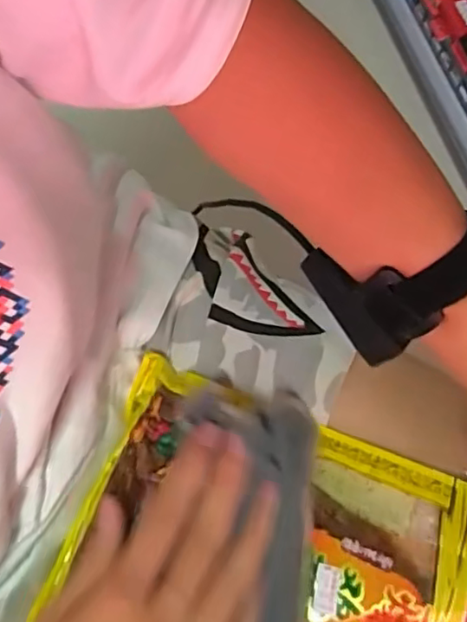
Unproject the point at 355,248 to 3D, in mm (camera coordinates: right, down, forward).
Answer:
(56, -30, 267)

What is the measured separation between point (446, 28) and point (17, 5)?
0.756m

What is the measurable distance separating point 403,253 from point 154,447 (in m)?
0.211

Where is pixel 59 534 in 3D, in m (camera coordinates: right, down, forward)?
(-0.104, 0.127, 0.401)

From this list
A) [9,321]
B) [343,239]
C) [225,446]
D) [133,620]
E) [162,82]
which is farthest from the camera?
[225,446]

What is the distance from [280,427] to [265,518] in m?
0.046

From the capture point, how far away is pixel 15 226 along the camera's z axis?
0.255 m

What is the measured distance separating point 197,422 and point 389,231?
18.2cm

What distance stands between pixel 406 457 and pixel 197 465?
12.0 cm

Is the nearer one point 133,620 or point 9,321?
point 9,321

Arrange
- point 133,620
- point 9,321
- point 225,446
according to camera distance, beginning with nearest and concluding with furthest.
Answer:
1. point 9,321
2. point 133,620
3. point 225,446

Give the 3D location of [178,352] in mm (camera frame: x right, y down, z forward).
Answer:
(-35, 22, 411)

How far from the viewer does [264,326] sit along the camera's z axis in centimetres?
40.7

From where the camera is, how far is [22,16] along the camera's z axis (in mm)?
191

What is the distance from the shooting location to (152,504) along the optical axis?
357 millimetres

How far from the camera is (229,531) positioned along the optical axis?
353 mm

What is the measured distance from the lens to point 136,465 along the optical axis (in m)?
0.392

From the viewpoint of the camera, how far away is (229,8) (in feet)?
0.693

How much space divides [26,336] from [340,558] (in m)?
0.200

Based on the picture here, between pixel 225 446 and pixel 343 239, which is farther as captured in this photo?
pixel 225 446

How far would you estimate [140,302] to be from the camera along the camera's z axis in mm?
416

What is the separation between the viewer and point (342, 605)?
34.1cm

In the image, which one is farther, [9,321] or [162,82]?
[9,321]
